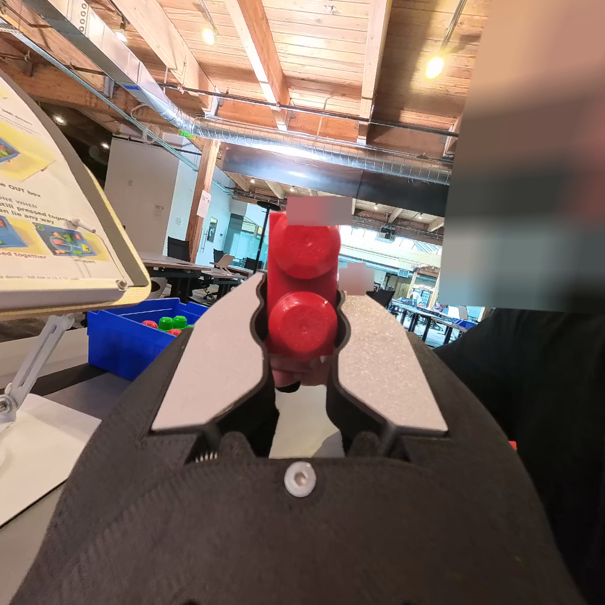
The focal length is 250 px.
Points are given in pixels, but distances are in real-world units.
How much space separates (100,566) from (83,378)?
1.518ft

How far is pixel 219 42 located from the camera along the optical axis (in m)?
3.141

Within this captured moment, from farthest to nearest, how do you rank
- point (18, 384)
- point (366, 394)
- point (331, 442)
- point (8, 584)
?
point (331, 442), point (18, 384), point (8, 584), point (366, 394)

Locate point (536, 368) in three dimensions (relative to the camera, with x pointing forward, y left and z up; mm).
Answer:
(297, -274, -78)

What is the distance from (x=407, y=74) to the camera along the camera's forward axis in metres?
2.901

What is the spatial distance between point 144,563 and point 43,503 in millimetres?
284

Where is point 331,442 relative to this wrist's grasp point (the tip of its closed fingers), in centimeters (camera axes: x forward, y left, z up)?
(23.9, -4.3, -22.1)

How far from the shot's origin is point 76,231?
278mm

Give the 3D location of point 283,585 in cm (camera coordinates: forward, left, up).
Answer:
(3.8, 0.3, -4.2)

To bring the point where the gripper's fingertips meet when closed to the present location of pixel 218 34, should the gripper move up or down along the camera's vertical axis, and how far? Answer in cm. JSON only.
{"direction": "up", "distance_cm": 320.2}

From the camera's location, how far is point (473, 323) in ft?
13.814

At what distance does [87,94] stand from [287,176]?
150.20 inches

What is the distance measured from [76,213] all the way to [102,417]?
0.808 feet

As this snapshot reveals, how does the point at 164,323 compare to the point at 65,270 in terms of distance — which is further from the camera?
the point at 164,323

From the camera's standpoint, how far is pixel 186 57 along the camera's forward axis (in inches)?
132.78

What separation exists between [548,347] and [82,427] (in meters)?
0.545

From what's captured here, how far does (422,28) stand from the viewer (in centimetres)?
239.0

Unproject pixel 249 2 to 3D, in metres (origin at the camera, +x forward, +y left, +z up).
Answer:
(2.343, 0.490, 2.771)

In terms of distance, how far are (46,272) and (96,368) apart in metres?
0.261

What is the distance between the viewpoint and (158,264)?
7.440 ft

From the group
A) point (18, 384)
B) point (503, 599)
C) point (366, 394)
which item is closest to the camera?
point (503, 599)

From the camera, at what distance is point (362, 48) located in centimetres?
275.2

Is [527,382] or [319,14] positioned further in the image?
[319,14]

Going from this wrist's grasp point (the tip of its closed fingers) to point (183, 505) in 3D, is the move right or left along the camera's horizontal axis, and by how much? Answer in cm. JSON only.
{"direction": "left", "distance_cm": 2.1}

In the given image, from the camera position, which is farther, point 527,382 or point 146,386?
point 527,382

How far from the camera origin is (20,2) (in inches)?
120.01

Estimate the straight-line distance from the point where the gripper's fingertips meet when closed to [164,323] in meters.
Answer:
0.444
